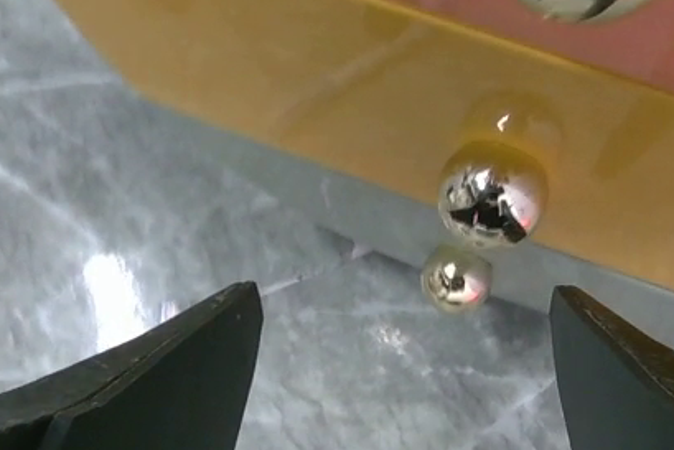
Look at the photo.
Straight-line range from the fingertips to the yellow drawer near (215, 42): 0.070 metres.
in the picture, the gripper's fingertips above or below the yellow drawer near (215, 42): Below.
